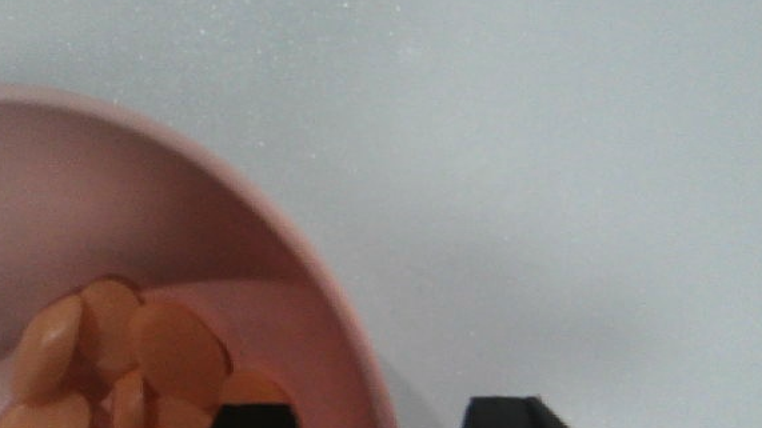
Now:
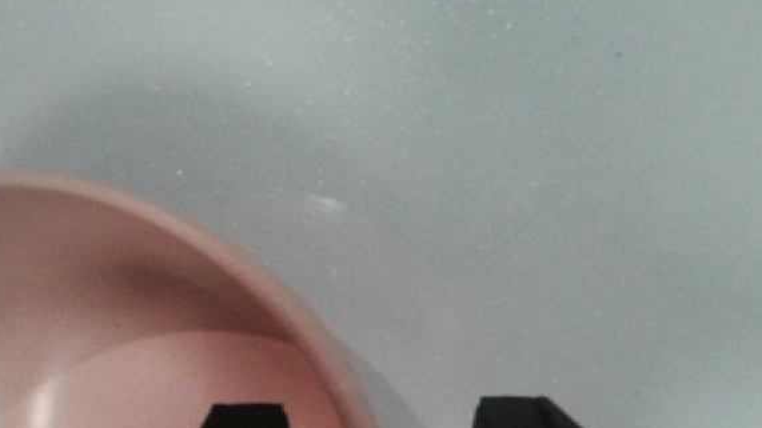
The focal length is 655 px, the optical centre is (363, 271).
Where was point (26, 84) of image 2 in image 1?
out of view
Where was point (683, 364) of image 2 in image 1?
[454, 232]
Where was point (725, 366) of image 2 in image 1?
[487, 225]
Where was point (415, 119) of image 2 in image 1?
[171, 65]
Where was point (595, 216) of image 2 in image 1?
[351, 120]
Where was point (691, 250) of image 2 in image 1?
[436, 132]
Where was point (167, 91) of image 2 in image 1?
out of view
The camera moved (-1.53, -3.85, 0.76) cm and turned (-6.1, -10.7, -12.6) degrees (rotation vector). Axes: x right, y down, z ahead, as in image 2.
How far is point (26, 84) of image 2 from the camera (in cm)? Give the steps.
Same point in image 1: out of view, so can't triangulate
Depth ≈ 18.0 cm
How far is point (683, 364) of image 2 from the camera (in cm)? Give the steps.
Same point in image 1: (454, 232)
Lens distortion: small
With the camera's turn undone = (454, 232) rotated by (6.1, 10.7, 12.6) degrees = (599, 194)
Shift in y = 194 - 364 = -170 px
Pixels from centre = 194 - 271 = -77 px
Depth = (focal length · move down - pixels from centre · move ahead) / shift = (655 · (-3.85) - (-77) · 0.76) / (-170) = (-2521.75 - (-58.52)) / (-170) = -2463.23 / (-170) = 14.5 cm
